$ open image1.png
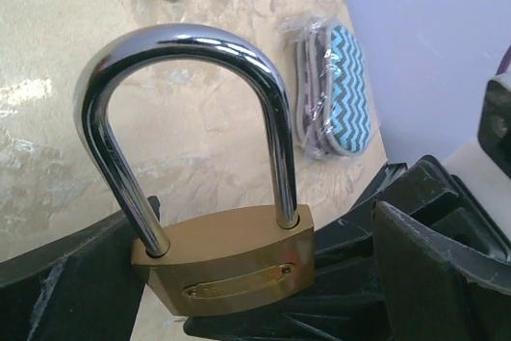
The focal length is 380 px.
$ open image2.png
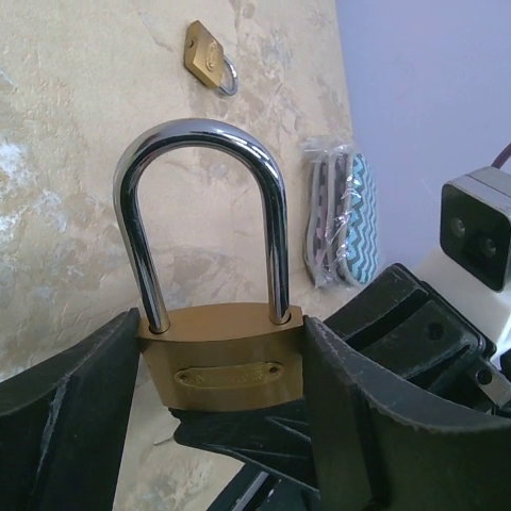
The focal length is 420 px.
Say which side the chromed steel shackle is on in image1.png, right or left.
left

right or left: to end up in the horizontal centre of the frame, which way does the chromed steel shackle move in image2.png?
right

